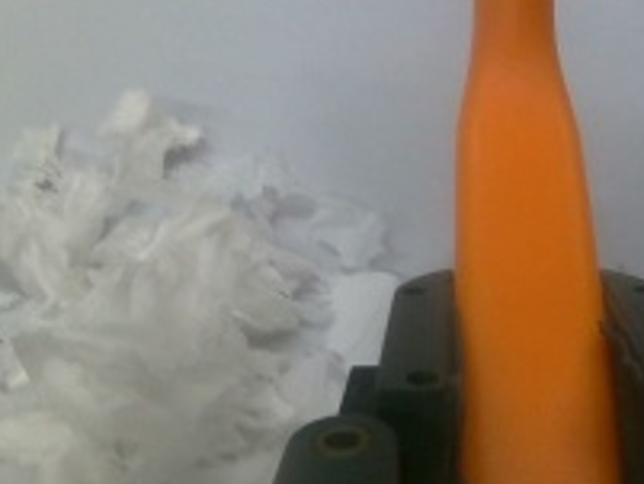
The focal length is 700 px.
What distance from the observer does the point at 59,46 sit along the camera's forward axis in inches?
10.25

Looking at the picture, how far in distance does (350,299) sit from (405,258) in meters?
0.02

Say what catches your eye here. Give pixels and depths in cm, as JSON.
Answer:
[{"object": "handle", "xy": [520, 145], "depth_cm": 9.2}]

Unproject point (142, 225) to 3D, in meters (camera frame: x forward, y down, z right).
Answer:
(0.209, -0.004, -0.048)

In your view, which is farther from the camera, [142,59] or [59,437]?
[142,59]

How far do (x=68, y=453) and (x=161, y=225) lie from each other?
0.216 feet

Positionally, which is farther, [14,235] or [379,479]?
[14,235]

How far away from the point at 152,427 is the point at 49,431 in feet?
0.08

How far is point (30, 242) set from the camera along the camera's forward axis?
0.704 ft

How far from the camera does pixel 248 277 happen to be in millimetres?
190

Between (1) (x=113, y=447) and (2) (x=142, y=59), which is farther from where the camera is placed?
(2) (x=142, y=59)

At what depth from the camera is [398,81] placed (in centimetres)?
22.1

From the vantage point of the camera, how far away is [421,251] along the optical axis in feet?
0.61

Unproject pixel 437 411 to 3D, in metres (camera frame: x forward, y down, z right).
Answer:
(0.074, 0.019, 0.013)

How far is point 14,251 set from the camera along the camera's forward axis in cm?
21.4

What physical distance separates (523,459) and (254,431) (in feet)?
0.32

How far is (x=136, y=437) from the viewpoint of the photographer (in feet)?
0.55

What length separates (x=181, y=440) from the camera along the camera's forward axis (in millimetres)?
167
